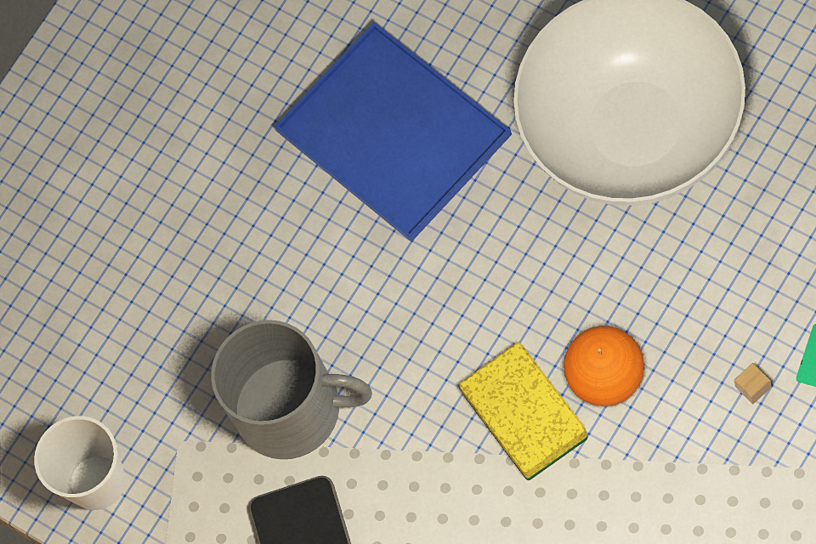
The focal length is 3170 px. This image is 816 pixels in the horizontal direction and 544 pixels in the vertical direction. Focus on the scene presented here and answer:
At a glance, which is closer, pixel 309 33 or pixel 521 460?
pixel 521 460

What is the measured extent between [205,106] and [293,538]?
0.416 metres

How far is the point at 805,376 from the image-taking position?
2.668m

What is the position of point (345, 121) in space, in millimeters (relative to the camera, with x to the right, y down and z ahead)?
(-55, -134, 2812)

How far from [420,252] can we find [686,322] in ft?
0.792

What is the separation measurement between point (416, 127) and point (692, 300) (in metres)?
0.294

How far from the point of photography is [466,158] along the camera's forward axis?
9.126 feet

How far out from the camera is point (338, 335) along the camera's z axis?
274.5cm

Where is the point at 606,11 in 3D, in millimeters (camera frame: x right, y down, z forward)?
(173, -227, 2761)

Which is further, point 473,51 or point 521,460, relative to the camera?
point 473,51

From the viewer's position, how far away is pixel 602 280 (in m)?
2.726

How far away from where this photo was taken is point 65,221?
9.257 ft

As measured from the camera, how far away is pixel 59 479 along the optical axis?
8.874ft

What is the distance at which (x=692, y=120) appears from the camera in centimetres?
275.9

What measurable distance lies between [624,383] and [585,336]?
0.052 m

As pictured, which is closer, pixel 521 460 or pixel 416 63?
pixel 521 460

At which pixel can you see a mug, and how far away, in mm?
[280, 389], 2730 mm

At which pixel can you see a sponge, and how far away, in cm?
(524, 410), 266.6 cm

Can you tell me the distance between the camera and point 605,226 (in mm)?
2743
